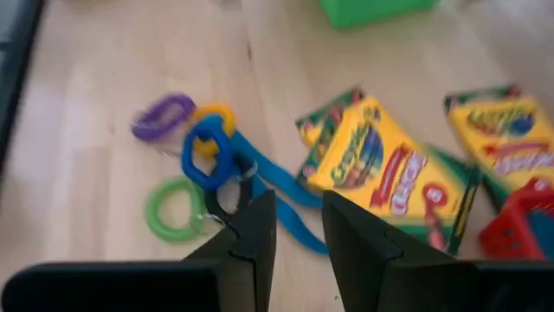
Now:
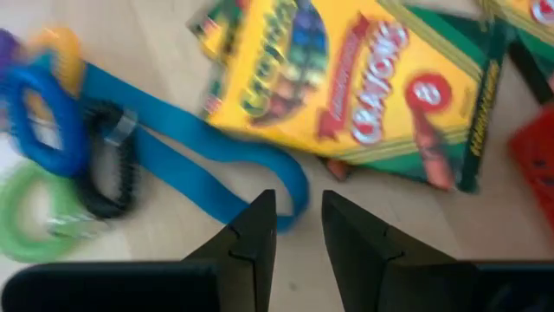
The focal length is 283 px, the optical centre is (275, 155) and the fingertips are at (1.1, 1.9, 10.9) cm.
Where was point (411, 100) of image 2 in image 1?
[425, 196]
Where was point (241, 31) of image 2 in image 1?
[334, 135]
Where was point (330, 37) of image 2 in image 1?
[384, 152]
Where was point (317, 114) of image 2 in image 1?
[371, 191]
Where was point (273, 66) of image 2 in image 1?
[351, 159]
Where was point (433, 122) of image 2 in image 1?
[436, 211]
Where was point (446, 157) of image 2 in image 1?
[440, 233]
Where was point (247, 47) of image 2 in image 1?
[337, 145]
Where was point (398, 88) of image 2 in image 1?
[419, 188]
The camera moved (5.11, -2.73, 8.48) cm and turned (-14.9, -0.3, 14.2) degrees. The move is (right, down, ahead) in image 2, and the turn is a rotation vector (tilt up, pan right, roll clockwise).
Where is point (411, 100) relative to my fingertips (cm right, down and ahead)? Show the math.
In image 1: (425, 196)
Lens distortion: small
Corrected for the turn = (425, 196) rotated by (14.9, 0.3, -14.2) degrees = (425, 84)
Shift in y = 84 - 100 = -16 px
Pixels from centre = 84 - 155 = -71 px
Depth = (focal length * move down - pixels from centre * move ahead) / shift = (283 * (-2.73) - (-71) * 8.48) / (-16) = (-772.59 - (-602.08)) / (-16) = -170.51 / (-16) = 10.7 cm
Right of the camera = (x - centre x) * depth / focal length = (411 - 275) * 10.7 / 283 = 5.1 cm
Down from the camera = (y - centre y) * depth / focal length = (100 - 155) * 10.7 / 283 = -2.1 cm
From the fingertips = (right, down, depth) - fingertips = (5.1, -2.1, 10.7) - (1.1, 1.9, 10.9) = (4.0, -4.0, -0.2) cm
If I closed now, would that point be between the fingertips? no
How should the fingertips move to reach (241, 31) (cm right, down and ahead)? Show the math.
In image 1: (334, 135)
Lens distortion: small
Corrected for the turn = (334, 135) rotated by (14.9, 0.3, -14.2) degrees = (323, 43)
Shift in x = 323 - 241 = 82 px
Pixels from centre = 323 - 275 = 48 px
Depth = (focal length * move right - pixels from centre * move ahead) / shift = (283 * 5.11 - 48 * 8.48) / 82 = (1446.13 - 407.04) / 82 = 1039.09 / 82 = 12.7 cm
Right of the camera = (x - centre x) * depth / focal length = (241 - 275) * 12.7 / 283 = -1.5 cm
Down from the camera = (y - centre y) * depth / focal length = (31 - 155) * 12.7 / 283 = -5.6 cm
From the fingertips = (right, down, depth) - fingertips = (-1.5, -5.6, 12.7) - (1.1, 1.9, 10.9) = (-2.6, -7.5, 1.8) cm
If I closed now, would that point be between the fingertips? no
